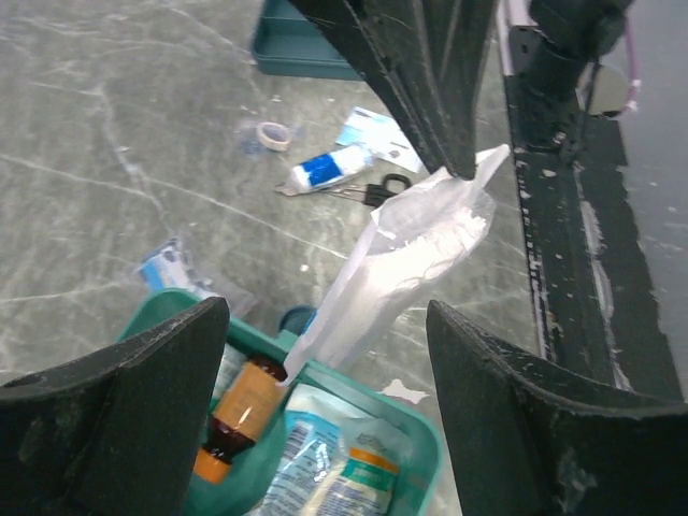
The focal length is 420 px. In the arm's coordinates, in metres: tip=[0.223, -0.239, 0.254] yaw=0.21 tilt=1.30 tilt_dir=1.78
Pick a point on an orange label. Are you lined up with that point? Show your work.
Orange label: pixel (242, 406)
Where the gripper would land if lowered vertically: (346, 313)
Error right in the image ~ -0.088 m
Error up in the image ~ -0.014 m
Image right, in the arm's axes = (cos(yaw), sin(yaw)) = (cos(0.21), sin(0.21)) = (0.978, 0.208)
Image up, in the arm's axes = (-sin(yaw), cos(yaw)) = (-0.208, 0.978)
Move = error right * image right + error up * image up = -0.088 * (0.978, 0.208) + (-0.014) * (-0.208, 0.978) = (-0.083, -0.032) m
Target = tip + move = (0.223, -0.239) + (-0.083, -0.032) = (0.140, -0.271) m
Distance to move = sqrt((-0.083)**2 + (-0.032)**2) = 0.089 m
Lined up (within 0.02 m)? 0.089 >= 0.02, so no
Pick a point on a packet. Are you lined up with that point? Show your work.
Packet: pixel (409, 259)
Where the gripper would land if lowered vertically: (346, 313)
Error right in the image ~ 0.022 m
Error up in the image ~ 0.016 m
Image right, in the arm's axes = (cos(yaw), sin(yaw)) = (cos(0.21), sin(0.21)) = (0.978, 0.208)
Image up, in the arm's axes = (-sin(yaw), cos(yaw)) = (-0.208, 0.978)
Move = error right * image right + error up * image up = 0.022 * (0.978, 0.208) + 0.016 * (-0.208, 0.978) = (0.018, 0.020) m
Target = tip + move = (0.223, -0.239) + (0.018, 0.020) = (0.241, -0.219) m
Distance to move = sqrt(0.018**2 + 0.020**2) = 0.027 m
Lined up (within 0.02 m)? 0.027 >= 0.02, so no
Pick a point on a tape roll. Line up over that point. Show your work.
Tape roll: pixel (274, 133)
Where the gripper would land if lowered vertically: (346, 313)
Error right in the image ~ -0.091 m
Error up in the image ~ 0.285 m
Image right, in the arm's axes = (cos(yaw), sin(yaw)) = (cos(0.21), sin(0.21)) = (0.978, 0.208)
Image up, in the arm's axes = (-sin(yaw), cos(yaw)) = (-0.208, 0.978)
Move = error right * image right + error up * image up = -0.091 * (0.978, 0.208) + 0.285 * (-0.208, 0.978) = (-0.148, 0.260) m
Target = tip + move = (0.223, -0.239) + (-0.148, 0.260) = (0.075, 0.021) m
Distance to move = sqrt((-0.148)**2 + 0.260**2) = 0.299 m
Lined up before moving (within 0.02 m)? 0.299 >= 0.02, so no
